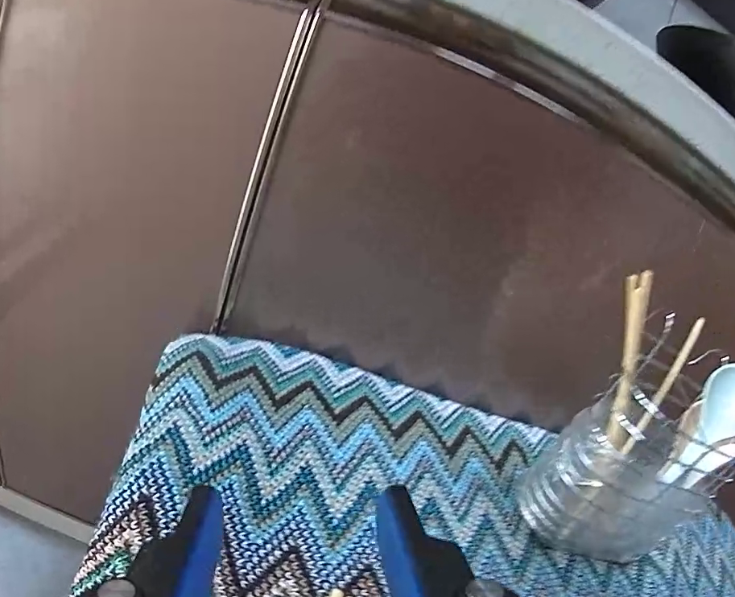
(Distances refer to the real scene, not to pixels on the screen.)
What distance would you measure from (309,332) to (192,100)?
209 millimetres

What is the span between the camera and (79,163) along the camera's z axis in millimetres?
339

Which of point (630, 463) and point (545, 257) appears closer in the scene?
point (630, 463)

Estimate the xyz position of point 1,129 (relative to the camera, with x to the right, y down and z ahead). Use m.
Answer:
(-0.302, -0.159, 0.320)

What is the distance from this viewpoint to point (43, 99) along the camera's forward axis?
31.3 cm

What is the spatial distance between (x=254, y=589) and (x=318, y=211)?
0.852ft

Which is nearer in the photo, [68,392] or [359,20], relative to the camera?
[359,20]

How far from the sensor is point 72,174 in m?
0.344

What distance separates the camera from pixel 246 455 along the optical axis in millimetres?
276

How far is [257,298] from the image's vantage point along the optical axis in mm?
395

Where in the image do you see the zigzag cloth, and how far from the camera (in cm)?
[307, 422], 33.0 cm

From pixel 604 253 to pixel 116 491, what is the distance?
383mm

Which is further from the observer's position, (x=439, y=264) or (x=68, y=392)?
(x=68, y=392)

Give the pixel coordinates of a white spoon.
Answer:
[730,394]

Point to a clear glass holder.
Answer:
[614, 495]

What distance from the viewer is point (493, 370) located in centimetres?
42.3

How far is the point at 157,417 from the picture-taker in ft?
0.905

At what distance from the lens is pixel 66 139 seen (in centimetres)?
33.0

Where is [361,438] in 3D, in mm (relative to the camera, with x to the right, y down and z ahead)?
(-3, 97, 337)

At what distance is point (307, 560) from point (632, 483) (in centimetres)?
21.3
